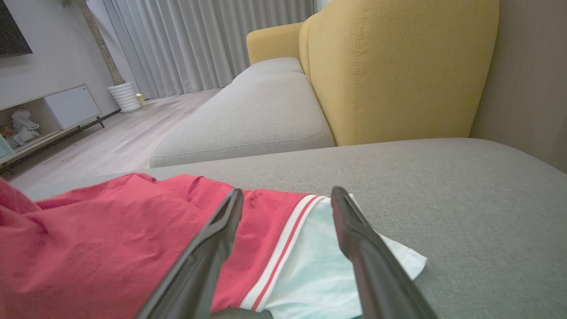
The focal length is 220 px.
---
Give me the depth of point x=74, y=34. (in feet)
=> 8 feet
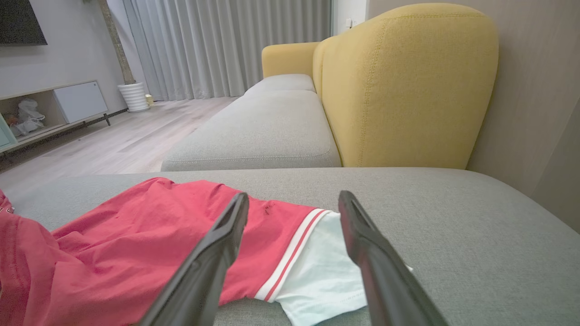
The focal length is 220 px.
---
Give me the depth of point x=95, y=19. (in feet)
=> 9 feet
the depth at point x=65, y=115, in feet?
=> 7 feet
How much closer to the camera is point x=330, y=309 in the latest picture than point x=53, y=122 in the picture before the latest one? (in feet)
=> 6 feet
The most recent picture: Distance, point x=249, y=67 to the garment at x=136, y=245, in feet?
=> 13 feet
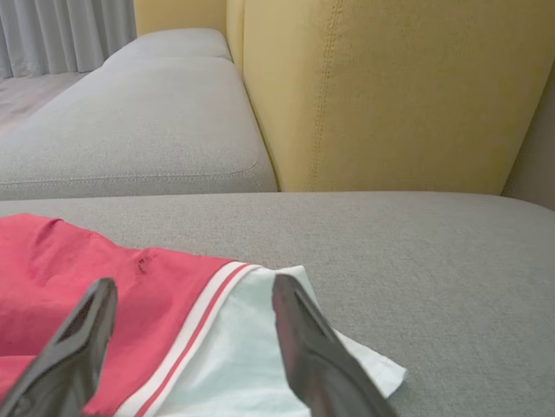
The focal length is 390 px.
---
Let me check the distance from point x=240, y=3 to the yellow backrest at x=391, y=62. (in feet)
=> 4 feet
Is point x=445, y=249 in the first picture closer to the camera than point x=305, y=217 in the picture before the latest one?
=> Yes
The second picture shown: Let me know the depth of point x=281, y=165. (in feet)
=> 2 feet
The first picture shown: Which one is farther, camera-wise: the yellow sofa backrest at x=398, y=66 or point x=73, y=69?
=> Point x=73, y=69
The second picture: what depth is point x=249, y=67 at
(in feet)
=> 12 feet
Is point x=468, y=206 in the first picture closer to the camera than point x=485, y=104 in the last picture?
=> Yes
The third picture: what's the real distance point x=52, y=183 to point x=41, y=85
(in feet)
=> 10 feet
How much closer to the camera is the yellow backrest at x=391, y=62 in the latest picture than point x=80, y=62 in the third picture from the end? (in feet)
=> 7 feet
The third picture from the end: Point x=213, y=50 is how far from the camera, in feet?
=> 11 feet
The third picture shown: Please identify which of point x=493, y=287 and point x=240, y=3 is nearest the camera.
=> Point x=493, y=287
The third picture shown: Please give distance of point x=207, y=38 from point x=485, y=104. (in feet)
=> 6 feet
